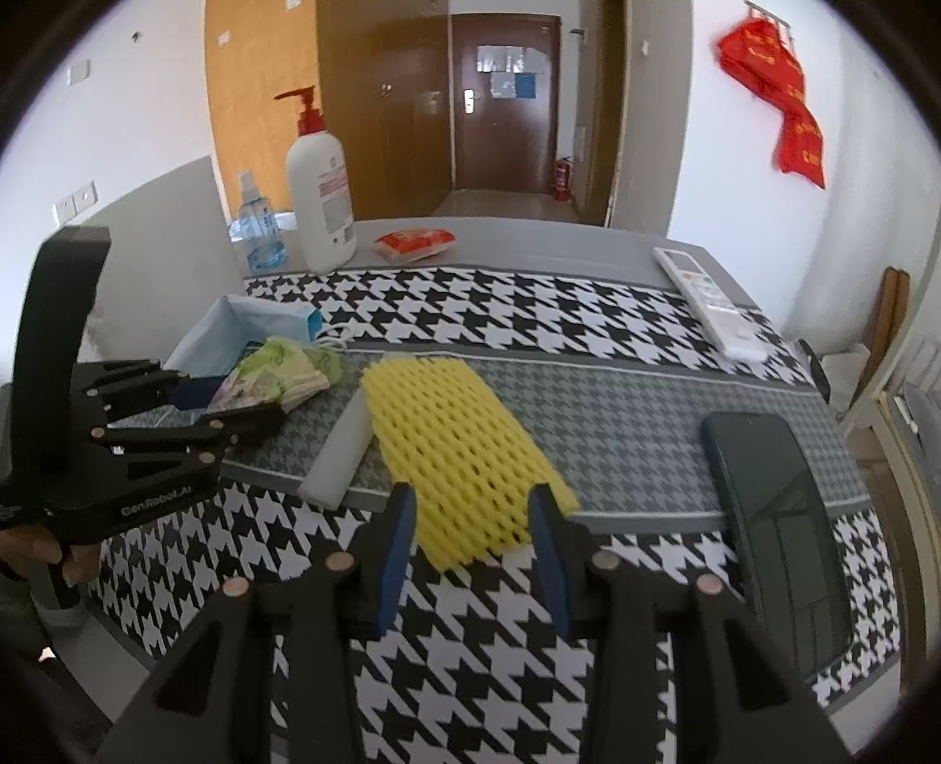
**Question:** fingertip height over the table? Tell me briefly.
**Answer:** To bring its tips level with the table, the hand must descend 3.0cm.

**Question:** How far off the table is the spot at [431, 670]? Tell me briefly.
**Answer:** The spot at [431, 670] is 0.0cm above the table.

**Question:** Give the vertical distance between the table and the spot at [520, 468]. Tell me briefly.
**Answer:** Measured up from the table, the spot at [520, 468] is at 1.7cm.

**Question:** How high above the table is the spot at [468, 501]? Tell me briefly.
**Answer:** Relative to the table, the height of the spot at [468, 501] is 1.5cm.

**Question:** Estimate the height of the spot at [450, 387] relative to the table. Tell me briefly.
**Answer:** The spot at [450, 387] is 2.0cm above the table.

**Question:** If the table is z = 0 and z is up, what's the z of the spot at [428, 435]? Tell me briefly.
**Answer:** Relative to the table, the height of the spot at [428, 435] is 2.1cm.

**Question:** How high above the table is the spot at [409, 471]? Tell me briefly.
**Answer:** The spot at [409, 471] is 1.9cm above the table.

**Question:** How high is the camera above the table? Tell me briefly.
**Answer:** The lens's height over the table is 14.9cm.

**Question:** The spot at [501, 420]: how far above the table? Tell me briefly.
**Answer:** Relative to the table, the height of the spot at [501, 420] is 1.7cm.

